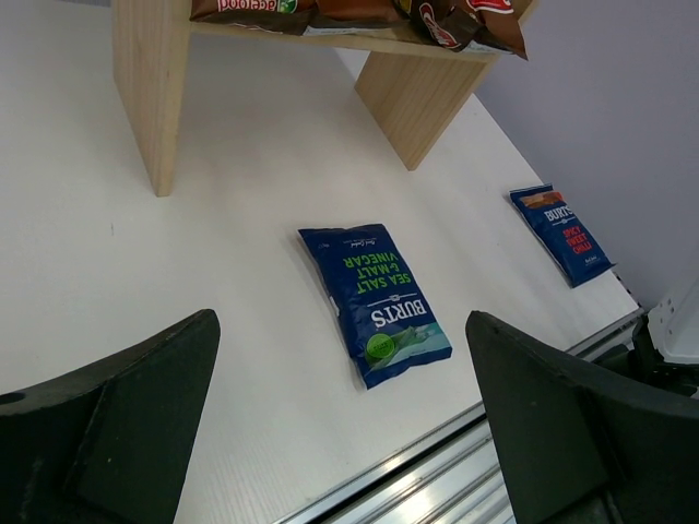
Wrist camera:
Question: More than 20 centimetres between the camera and the point at x=151, y=487? True or false?
Answer: false

Question: How long would a straight line from the point at x=187, y=275 to the point at x=532, y=312 be? Reply in plain English.
Answer: Around 47.9 centimetres, point to point.

Question: checking depth order, the point at x=187, y=275 or the point at x=532, y=312 nearer the camera? Reply in plain English.
Answer: The point at x=187, y=275 is closer to the camera.

Question: Find the distance between the point at x=613, y=47 and the camera. Reply in plain English.
Answer: 76.2 centimetres, roughly.

Question: From this vantage point, how far off is the point at x=269, y=265? Reply in plain English.
Answer: Its depth is about 48.5 centimetres.

